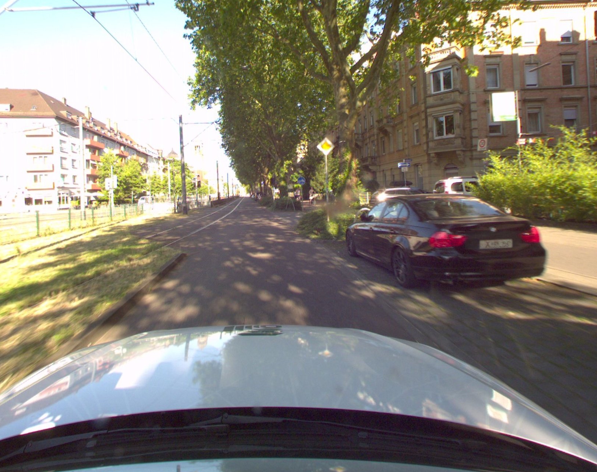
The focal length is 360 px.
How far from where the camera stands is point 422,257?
17.4ft

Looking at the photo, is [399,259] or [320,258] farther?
[320,258]

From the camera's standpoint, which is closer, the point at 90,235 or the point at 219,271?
the point at 219,271

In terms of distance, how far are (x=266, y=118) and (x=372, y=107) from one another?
1538cm

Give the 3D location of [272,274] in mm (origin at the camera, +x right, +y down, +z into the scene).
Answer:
(-528, 717, 6977)

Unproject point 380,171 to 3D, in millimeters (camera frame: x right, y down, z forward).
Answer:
(9150, -7408, 42226)

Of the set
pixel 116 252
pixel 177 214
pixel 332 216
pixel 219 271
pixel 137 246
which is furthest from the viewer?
pixel 177 214

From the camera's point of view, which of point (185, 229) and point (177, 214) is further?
point (177, 214)

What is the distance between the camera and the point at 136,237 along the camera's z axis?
43.7ft

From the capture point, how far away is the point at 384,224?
656cm

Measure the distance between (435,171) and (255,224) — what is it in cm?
1891

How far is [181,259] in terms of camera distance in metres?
8.21

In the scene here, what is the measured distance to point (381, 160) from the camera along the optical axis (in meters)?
41.7

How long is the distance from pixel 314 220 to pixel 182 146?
1738cm

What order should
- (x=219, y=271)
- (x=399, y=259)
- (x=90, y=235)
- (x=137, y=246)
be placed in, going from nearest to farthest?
(x=399, y=259), (x=219, y=271), (x=137, y=246), (x=90, y=235)

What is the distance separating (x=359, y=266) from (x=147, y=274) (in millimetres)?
4210

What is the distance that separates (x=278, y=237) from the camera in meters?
12.6

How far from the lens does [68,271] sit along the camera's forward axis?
7187 millimetres

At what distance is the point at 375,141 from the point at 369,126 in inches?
114

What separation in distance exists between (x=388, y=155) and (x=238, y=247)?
32.2 m

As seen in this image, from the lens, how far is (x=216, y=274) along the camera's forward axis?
693 centimetres

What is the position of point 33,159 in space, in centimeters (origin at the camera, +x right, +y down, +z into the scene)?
(-4273, -1179, 5146)

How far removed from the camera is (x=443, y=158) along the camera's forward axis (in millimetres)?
30626
